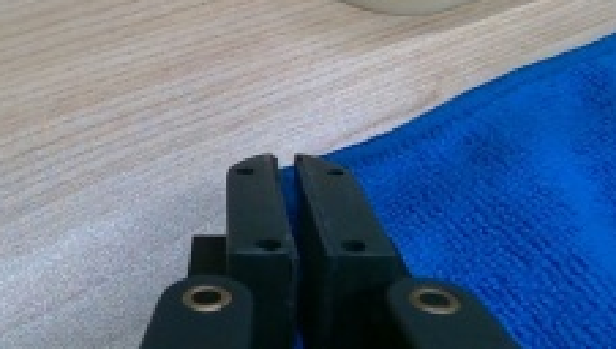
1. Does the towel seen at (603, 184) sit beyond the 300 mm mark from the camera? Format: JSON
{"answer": false}
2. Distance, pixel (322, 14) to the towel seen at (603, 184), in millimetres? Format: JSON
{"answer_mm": 78}
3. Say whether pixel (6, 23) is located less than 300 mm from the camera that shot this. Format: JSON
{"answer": true}
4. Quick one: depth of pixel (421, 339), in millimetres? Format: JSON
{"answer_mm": 66}
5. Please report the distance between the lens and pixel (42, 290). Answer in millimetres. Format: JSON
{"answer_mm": 99}
